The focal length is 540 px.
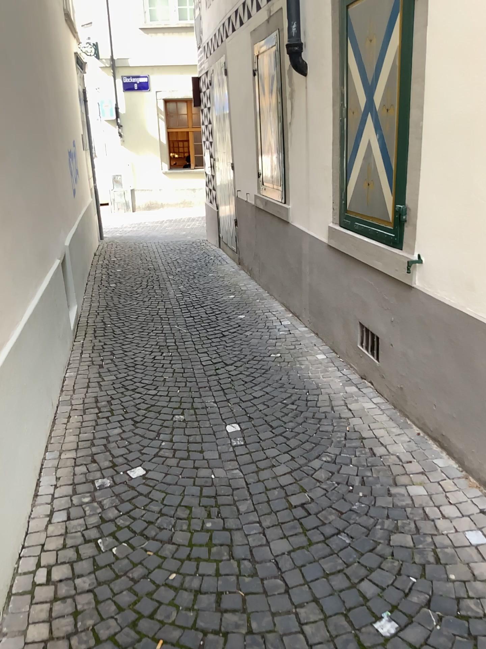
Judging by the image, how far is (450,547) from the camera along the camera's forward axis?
2.17 meters

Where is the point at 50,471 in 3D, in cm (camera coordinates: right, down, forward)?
(-98, 79, 276)

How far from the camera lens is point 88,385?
378cm

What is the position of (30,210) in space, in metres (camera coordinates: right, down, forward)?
(-1.30, -0.65, 3.29)

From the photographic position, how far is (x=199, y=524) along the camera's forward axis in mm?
2406

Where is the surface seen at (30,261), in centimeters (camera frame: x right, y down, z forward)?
(-121, -32, 307)

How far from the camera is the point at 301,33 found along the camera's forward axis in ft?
13.5

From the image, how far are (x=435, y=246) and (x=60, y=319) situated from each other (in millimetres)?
2754

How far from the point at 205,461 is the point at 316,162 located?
2535 mm

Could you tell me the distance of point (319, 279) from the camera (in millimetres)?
4457

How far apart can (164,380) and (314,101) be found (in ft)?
7.83

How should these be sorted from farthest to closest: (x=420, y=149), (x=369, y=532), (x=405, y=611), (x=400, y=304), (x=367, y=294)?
1. (x=367, y=294)
2. (x=400, y=304)
3. (x=420, y=149)
4. (x=369, y=532)
5. (x=405, y=611)

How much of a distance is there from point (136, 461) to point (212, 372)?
126 centimetres

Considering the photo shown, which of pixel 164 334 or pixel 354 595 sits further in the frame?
pixel 164 334

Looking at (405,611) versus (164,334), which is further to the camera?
(164,334)

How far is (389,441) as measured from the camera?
2.96 metres

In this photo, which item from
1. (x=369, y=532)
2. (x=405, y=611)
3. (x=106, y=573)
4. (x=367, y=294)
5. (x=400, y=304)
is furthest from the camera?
(x=367, y=294)

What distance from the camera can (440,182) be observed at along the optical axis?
8.57 ft

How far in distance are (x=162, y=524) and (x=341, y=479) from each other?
910mm

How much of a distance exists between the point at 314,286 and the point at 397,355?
1.48 m

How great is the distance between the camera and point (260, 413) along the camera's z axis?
3.41m

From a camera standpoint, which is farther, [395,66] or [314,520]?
[395,66]

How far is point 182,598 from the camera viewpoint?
200cm
